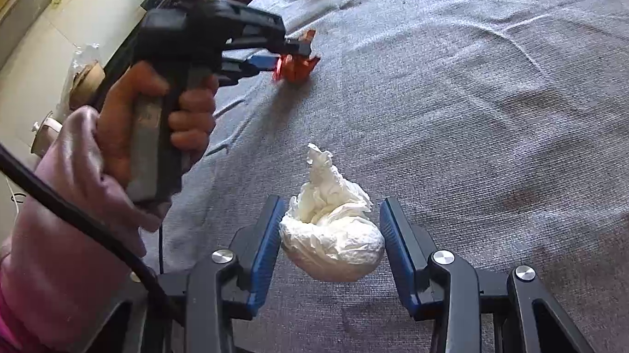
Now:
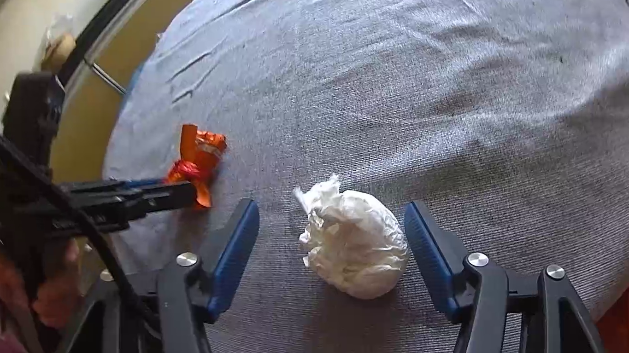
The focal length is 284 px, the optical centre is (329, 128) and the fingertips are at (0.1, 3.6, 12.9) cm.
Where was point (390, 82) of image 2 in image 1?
[451, 166]
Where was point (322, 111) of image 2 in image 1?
[376, 197]
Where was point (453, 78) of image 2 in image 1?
[520, 165]
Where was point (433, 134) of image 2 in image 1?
[497, 236]
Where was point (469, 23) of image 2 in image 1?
[535, 88]
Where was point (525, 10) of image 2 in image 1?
[592, 67]
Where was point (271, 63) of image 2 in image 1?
[313, 125]
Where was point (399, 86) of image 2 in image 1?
[461, 173]
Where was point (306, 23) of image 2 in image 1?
[349, 76]
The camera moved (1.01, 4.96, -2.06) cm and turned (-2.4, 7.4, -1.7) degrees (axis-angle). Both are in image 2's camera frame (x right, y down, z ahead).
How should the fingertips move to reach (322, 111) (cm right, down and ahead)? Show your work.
Same point in image 1: (376, 197)
Lens distortion: small
With the camera's turn undone = (376, 197) rotated by (2.4, -7.4, 1.7) degrees = (337, 185)
Shift in y = 185 − 111 = 74 px
Pixels from centre = 185 − 128 = 57 px
Depth = (focal length × move down − pixels from centre × move ahead) ÷ shift = (284 × 4.96 − 57 × (-2.06)) ÷ 74 = (1408.64 − (-117.42)) ÷ 74 = 1526.06 ÷ 74 = 20.6 cm
Right of the camera = (x − centre x) × depth ÷ focal length = (322 − 329) × 20.6 ÷ 284 = -0.5 cm
Down from the camera = (y − centre y) × depth ÷ focal length = (111 − 128) × 20.6 ÷ 284 = -1.2 cm
From the fingertips = (right, down, depth) − fingertips = (-0.5, -1.2, 20.6) − (0.1, 3.6, 12.9) = (-0.6, -4.8, 7.7) cm
If I closed now, would that point be between the fingertips? no
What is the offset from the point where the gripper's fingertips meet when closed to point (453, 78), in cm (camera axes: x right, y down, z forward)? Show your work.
Same point in image 1: (520, 165)
Lens distortion: too large to triangulate
Depth ≈ 16.5 cm
Right of the camera ≈ 7.8 cm
Down from the camera ≈ -3.1 cm
From the fingertips = (right, down, depth) − fingertips = (7.8, -3.1, 16.5) − (0.1, 3.6, 12.9) = (7.7, -6.7, 3.6) cm
If I closed now, would that point be between the fingertips? no
